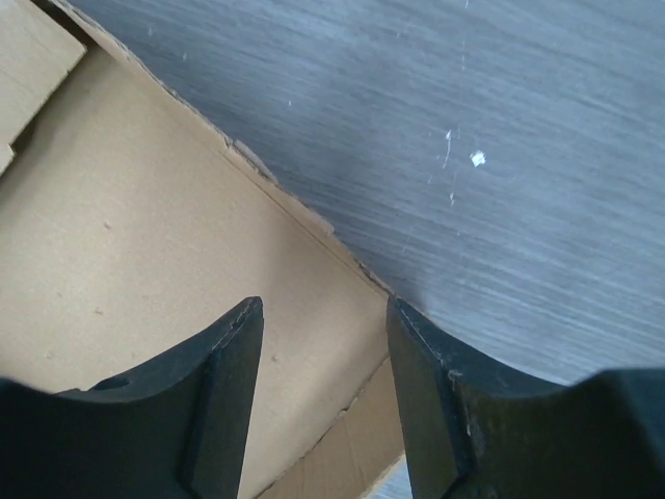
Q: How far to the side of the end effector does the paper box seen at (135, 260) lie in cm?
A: left by 9.9 cm
